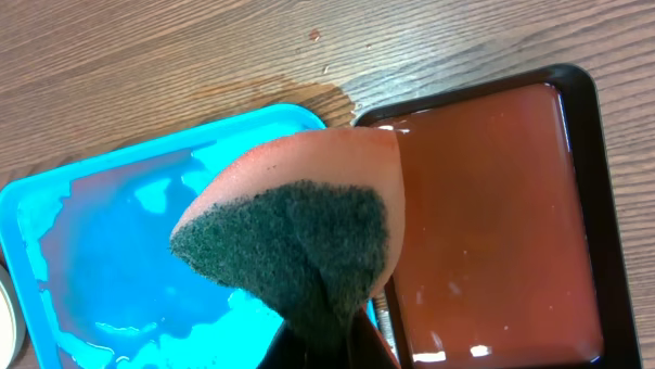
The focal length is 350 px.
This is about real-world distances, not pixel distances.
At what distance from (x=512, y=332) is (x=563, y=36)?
0.263 m

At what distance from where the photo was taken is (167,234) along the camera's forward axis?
0.382 meters

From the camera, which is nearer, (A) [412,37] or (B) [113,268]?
(A) [412,37]

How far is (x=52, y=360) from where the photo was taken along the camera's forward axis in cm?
42.5

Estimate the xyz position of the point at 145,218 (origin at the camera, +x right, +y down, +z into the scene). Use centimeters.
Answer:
(-20.0, 3.8, 38.6)

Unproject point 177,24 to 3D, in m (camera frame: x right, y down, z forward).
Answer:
(-0.154, -0.165, 0.359)

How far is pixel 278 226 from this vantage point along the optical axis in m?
0.074

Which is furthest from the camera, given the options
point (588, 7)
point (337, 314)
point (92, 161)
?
point (92, 161)

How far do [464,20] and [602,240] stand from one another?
0.218 m

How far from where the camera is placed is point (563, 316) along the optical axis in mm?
312

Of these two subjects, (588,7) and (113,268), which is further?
(113,268)

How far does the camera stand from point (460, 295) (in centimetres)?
32.8

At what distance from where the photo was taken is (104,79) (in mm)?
382

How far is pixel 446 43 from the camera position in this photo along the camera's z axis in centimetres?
31.0

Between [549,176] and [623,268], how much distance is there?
0.087 metres

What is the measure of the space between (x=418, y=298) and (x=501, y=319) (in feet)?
0.252

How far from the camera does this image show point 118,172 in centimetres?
38.8

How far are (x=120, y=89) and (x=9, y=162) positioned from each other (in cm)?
18.0

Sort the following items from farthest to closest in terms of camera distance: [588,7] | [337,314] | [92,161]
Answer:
[92,161], [588,7], [337,314]

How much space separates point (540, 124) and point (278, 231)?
11.90 inches

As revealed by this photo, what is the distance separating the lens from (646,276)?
0.299m

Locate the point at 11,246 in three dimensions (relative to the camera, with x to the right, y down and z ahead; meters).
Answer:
(-0.373, 0.074, 0.410)

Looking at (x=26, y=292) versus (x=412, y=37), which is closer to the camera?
(x=412, y=37)
